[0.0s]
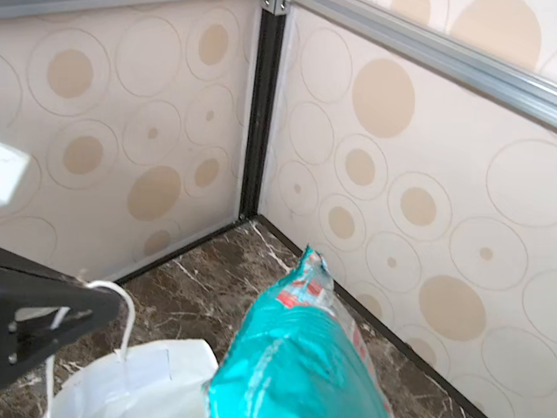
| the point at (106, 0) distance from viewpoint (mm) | 507 |
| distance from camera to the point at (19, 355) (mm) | 244 |
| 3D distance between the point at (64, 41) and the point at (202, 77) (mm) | 223 |
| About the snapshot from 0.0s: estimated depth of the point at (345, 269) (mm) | 808 |
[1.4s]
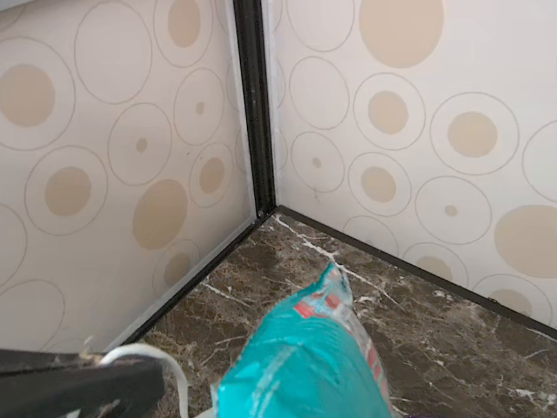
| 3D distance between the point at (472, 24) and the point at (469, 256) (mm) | 300 |
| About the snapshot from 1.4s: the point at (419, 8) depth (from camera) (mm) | 514 |
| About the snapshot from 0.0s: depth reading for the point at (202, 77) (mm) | 700 |
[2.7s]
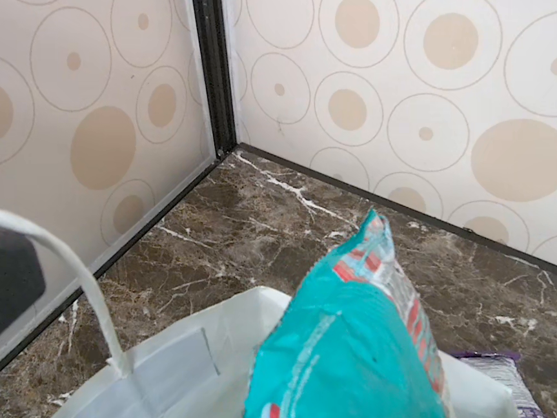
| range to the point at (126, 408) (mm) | 190 |
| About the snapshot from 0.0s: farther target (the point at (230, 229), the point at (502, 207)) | point at (230, 229) |
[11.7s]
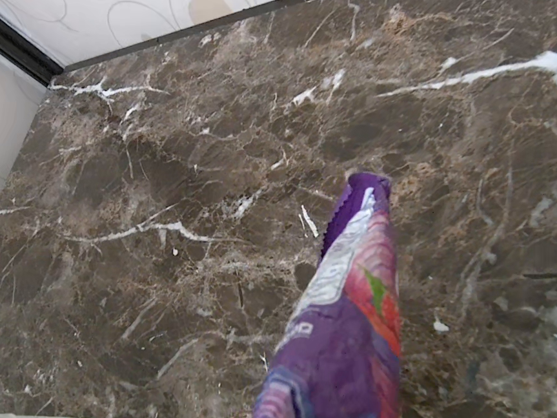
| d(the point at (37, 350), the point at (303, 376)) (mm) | 383 |
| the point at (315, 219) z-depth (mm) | 286 |
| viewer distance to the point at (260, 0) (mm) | 448 |
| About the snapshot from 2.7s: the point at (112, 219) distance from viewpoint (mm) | 621 |
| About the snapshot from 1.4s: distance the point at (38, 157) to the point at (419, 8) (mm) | 453 |
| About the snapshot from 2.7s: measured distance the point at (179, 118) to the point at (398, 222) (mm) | 360 |
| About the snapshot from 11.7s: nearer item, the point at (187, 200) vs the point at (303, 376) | point at (303, 376) |
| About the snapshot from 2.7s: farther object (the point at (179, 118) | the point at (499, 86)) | point at (179, 118) |
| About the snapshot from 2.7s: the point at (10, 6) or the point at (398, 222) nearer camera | point at (10, 6) |
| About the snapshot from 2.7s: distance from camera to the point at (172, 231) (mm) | 596 |
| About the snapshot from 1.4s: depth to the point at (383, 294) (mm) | 635 |
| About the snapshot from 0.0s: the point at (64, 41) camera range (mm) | 524 |
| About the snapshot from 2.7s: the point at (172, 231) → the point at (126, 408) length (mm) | 417 |
